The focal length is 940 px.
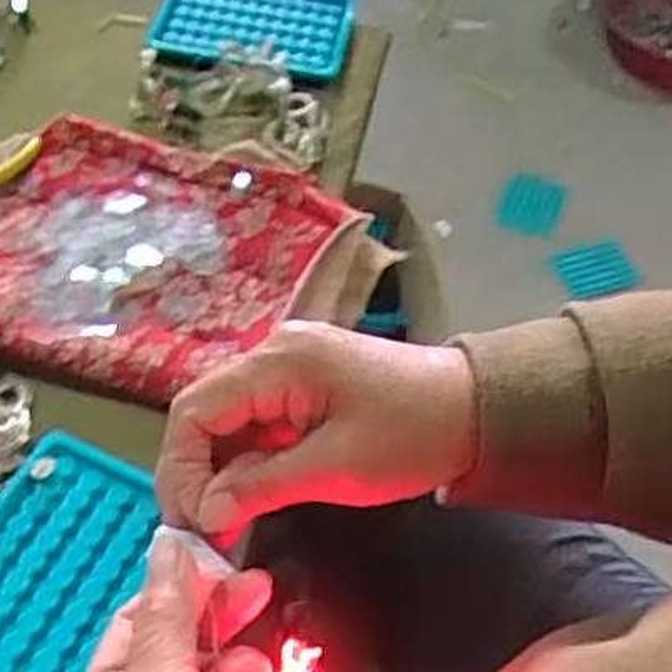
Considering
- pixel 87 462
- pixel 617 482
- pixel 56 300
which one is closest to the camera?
pixel 617 482

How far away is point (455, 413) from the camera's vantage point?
324mm

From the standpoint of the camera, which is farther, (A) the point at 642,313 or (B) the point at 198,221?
(B) the point at 198,221

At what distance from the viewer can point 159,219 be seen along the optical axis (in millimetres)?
521

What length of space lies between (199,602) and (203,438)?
2.20 inches

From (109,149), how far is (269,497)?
0.294 meters

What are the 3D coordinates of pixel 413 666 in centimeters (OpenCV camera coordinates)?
(4.3, 18.1, 51.2)

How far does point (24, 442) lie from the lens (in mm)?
440

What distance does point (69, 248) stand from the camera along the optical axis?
0.502m

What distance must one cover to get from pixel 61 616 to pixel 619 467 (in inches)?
9.38

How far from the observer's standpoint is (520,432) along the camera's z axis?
13.12 inches

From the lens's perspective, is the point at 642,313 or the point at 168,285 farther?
the point at 168,285

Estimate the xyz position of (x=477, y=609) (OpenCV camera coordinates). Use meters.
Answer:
(0.073, 0.142, 0.488)

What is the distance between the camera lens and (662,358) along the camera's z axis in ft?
1.085

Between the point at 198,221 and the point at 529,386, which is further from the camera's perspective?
the point at 198,221

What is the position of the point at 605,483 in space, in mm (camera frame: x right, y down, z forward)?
(98, 54, 346)

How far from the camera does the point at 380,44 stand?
2.205 feet

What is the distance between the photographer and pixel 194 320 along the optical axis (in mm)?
488

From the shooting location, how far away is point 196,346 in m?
0.478

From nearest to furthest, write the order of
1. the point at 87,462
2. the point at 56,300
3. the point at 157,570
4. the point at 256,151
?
1. the point at 157,570
2. the point at 87,462
3. the point at 56,300
4. the point at 256,151

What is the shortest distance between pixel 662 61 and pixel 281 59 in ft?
4.456

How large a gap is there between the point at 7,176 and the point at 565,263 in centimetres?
114.0

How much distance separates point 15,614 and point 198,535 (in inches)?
4.58
